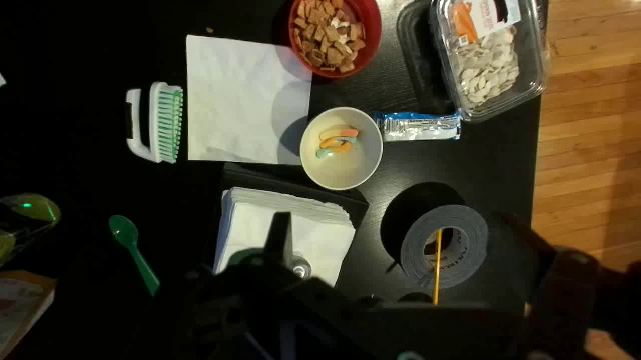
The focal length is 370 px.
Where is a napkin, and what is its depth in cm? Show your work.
Location: (248, 76)
Edge pixels: (187, 97), (308, 103)
Span in the image = sqrt((308 - 187)^2 + (103 - 97)^2) = 121 px
True span ≈ 16.7 cm
Distance = focal length * true span / span in the image = 370 * 16.7 / 121 = 51.1 cm
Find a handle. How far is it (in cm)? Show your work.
Location: (138, 149)
Edge pixels: (127, 92), (145, 159)
Span in the image = sqrt((145 - 127)^2 + (159 - 92)^2) = 69 px
True span ≈ 8.7 cm
Distance = focal length * true span / span in the image = 370 * 8.7 / 69 = 46.7 cm
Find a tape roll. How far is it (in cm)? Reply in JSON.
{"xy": [463, 254], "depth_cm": 62.1}
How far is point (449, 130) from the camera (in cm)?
57.3
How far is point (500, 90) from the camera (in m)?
0.536
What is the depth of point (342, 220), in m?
0.520
